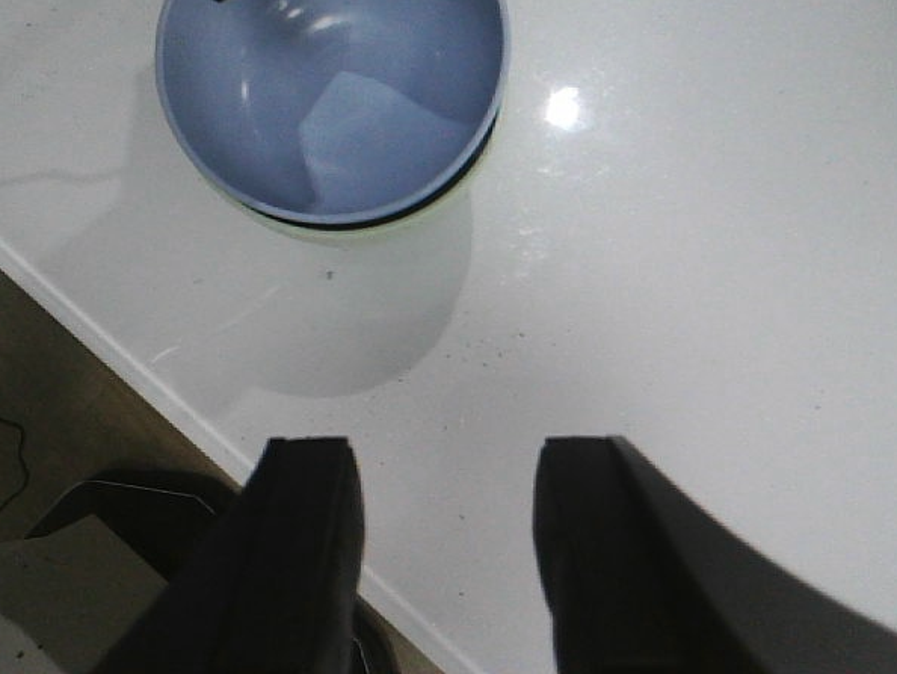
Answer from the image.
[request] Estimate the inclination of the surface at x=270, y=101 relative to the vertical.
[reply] 54°.
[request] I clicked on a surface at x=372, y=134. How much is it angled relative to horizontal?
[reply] 7°.
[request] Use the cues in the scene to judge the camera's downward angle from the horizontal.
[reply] 75°.
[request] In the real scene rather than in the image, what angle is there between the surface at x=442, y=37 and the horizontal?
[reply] 61°.
